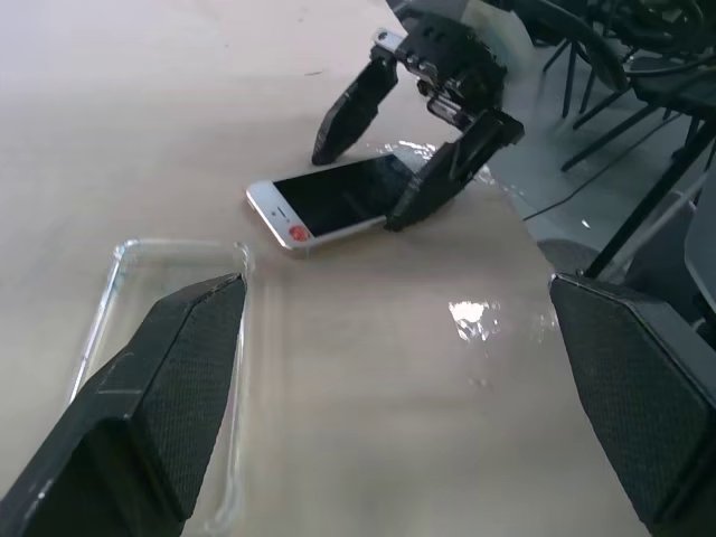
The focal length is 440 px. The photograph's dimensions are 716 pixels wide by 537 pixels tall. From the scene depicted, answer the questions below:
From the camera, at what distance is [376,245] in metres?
0.229

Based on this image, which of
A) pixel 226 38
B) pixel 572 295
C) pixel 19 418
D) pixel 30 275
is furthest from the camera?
pixel 226 38

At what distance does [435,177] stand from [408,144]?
0.091 metres

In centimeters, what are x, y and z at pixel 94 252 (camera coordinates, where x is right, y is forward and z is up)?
(-11.9, 19.6, 0.8)

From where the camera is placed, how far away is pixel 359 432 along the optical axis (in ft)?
0.520

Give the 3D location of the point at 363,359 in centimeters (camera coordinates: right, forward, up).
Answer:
(0.2, 18.1, -3.7)

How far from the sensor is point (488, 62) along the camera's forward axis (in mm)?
209

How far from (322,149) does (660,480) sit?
23.4cm

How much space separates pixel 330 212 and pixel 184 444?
0.587 feet

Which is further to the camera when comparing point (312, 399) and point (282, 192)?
point (282, 192)

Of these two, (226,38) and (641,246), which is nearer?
(641,246)

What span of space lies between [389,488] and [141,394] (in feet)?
0.364

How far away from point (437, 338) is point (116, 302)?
0.136 metres

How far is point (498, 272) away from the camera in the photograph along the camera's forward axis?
0.230 m

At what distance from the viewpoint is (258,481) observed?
0.463ft

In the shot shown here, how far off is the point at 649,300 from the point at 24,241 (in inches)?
9.15

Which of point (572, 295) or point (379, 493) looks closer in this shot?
point (572, 295)

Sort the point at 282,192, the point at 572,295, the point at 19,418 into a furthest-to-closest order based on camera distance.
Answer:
the point at 282,192 > the point at 19,418 > the point at 572,295

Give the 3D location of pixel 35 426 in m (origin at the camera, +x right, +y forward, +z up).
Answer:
(-0.106, 0.142, -0.052)

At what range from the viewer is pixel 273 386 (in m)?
0.166

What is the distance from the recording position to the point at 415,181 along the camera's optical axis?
0.730ft

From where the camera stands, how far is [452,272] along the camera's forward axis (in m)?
0.225

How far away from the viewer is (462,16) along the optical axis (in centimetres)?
21.2
